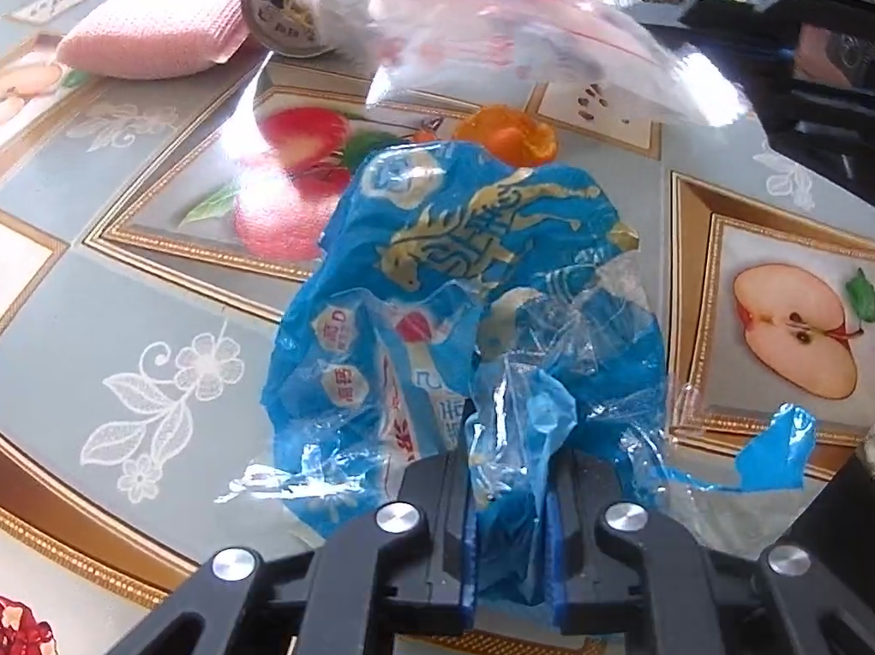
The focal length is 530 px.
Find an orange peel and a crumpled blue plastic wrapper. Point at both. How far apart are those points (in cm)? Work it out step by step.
Orange peel: at (506, 131), depth ≈ 18.0 cm
Crumpled blue plastic wrapper: at (476, 298), depth ≈ 11.0 cm
Gap in the image plane ≈ 5.8 cm
Depth gap = 18.0 − 11.0 = 7.0 cm
Total distance = √(gap in the image plane² + depth gap²) = √(5.8² + 7.0²) = 9.1 cm
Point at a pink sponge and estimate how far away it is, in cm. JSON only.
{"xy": [154, 32], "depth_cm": 18.3}
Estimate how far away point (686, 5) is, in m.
0.149
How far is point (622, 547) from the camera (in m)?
0.070
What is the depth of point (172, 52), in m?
0.189
